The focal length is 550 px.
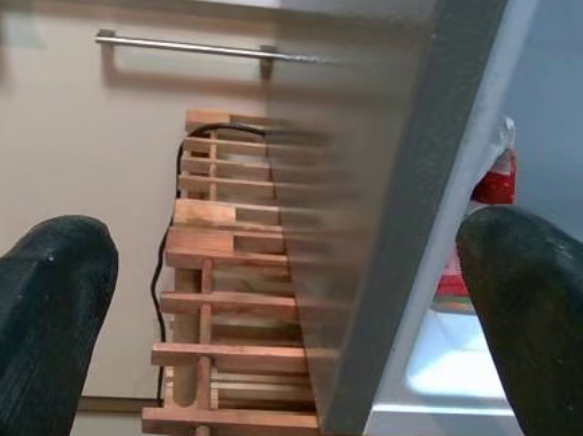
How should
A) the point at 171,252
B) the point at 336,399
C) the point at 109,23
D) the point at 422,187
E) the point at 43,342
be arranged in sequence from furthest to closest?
1. the point at 109,23
2. the point at 171,252
3. the point at 336,399
4. the point at 422,187
5. the point at 43,342

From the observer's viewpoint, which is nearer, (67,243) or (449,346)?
(67,243)

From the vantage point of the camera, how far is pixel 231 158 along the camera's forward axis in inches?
22.02

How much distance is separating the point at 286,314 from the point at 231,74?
13.26 inches

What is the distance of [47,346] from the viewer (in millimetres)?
68

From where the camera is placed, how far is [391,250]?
21.3 cm

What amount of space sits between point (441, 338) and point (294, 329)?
0.334 feet

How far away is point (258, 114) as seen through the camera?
625 mm

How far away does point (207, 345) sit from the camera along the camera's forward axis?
316mm

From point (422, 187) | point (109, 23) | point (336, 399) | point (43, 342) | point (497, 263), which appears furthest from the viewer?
point (109, 23)

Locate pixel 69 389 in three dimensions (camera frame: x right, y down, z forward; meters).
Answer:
(-0.032, 0.025, 0.077)

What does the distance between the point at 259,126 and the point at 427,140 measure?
1.445 ft

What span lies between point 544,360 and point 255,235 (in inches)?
13.25

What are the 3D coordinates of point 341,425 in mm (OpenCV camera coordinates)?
(23, 99, 268)

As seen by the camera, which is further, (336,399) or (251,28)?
(251,28)

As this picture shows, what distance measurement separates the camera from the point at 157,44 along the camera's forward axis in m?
0.561

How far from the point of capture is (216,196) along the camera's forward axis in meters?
0.471

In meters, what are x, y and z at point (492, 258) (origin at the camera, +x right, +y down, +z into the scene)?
(0.033, 0.006, 0.093)

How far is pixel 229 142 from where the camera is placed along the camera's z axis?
1.863ft

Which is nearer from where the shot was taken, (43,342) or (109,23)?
(43,342)

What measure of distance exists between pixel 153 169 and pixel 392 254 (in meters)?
0.494

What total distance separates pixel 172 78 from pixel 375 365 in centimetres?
44.8

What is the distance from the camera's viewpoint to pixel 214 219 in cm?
42.4
